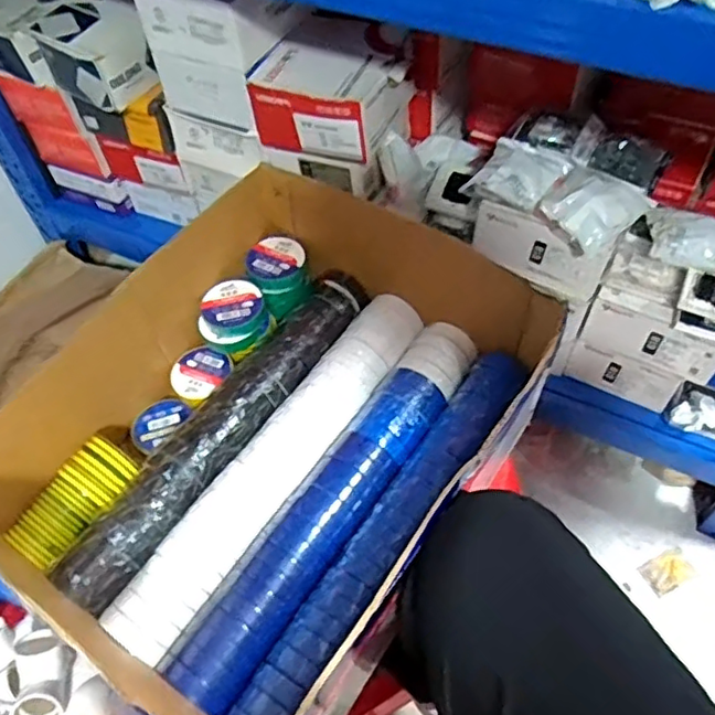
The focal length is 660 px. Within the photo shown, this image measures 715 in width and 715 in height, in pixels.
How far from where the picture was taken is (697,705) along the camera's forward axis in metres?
0.391

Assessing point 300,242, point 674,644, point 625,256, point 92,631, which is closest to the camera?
point 92,631

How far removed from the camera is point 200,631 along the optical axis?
21.16 inches

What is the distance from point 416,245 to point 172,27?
0.504m

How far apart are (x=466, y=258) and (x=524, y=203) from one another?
0.254 metres

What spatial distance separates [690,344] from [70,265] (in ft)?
3.594

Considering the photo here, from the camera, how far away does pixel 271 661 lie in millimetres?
520

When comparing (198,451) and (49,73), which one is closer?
(198,451)

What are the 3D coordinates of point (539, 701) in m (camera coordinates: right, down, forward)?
(0.099, 0.187, 0.362)

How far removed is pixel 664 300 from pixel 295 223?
1.588ft

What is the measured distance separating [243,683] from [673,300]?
2.220 ft

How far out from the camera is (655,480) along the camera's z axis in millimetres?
1128

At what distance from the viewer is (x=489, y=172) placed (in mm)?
829

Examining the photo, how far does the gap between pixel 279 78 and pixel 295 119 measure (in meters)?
0.062

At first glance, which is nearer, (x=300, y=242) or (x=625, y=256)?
(x=300, y=242)

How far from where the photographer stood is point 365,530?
585mm

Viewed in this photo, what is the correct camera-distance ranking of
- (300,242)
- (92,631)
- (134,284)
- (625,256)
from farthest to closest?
(625,256) → (300,242) → (134,284) → (92,631)

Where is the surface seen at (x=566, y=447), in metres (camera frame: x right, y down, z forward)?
(0.358, 0.154, 1.137)

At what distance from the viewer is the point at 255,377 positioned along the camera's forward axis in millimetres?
672

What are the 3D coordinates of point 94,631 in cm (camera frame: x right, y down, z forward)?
(-21.0, 21.8, 52.9)

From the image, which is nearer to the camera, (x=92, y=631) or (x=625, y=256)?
(x=92, y=631)

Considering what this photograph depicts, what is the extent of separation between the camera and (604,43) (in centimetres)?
60.9

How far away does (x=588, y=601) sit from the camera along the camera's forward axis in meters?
0.416
